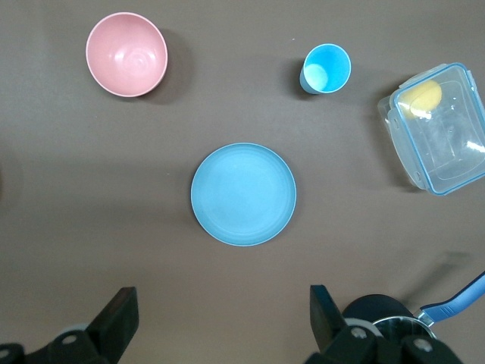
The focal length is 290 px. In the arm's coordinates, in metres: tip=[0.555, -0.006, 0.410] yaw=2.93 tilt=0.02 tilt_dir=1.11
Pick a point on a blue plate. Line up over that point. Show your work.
Blue plate: pixel (243, 183)
Going straight down, the gripper lands at: (237, 184)
Gap right in the image ≈ 0.011 m
Gap up in the image ≈ 0.002 m
Image right, in the arm's axes = (cos(yaw), sin(yaw)) = (cos(2.93), sin(2.93)) = (-0.978, 0.210)
Image up, in the arm's axes = (-sin(yaw), cos(yaw)) = (-0.210, -0.978)
Move = gap right * image right + gap up * image up = 0.011 * (-0.978, 0.210) + 0.002 * (-0.210, -0.978) = (-0.011, 0.000) m
New position = tip + move = (0.555, -0.006) + (-0.011, 0.000) = (0.544, -0.006) m
Distance to move = sqrt((-0.011)^2 + 0.000^2) = 0.011 m
Lined up already (within 0.02 m)? 0.011 < 0.02, so yes
